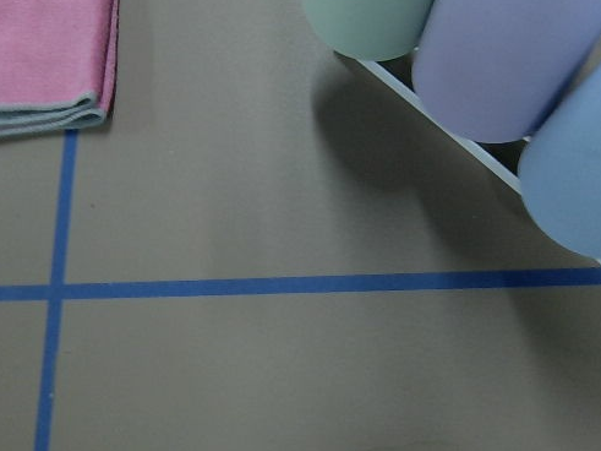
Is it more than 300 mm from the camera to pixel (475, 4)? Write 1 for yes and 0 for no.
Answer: 0
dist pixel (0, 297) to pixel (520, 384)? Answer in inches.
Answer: About 13.0 in.
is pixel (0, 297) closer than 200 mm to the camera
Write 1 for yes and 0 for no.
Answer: 0
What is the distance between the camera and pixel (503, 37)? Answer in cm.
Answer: About 22.5 cm.
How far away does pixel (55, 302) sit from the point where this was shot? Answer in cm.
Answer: About 36.9 cm.
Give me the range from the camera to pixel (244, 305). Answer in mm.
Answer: About 344 mm.
